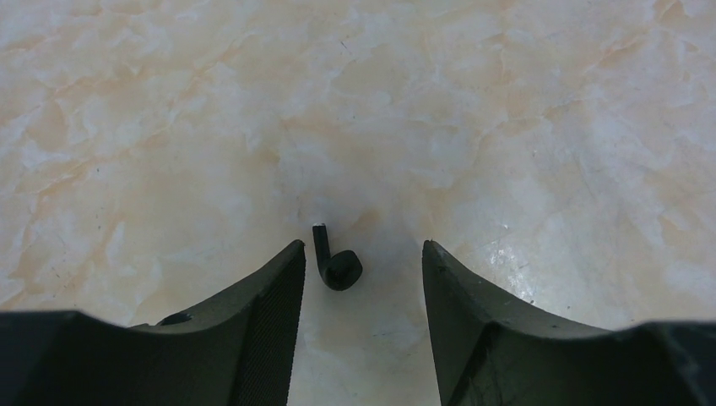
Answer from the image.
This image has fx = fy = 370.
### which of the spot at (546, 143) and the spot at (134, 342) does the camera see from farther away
spot at (546, 143)

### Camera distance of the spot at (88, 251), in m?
0.176

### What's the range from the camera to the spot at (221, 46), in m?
0.185

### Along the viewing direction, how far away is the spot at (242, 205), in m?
0.173

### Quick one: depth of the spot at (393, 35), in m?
0.178

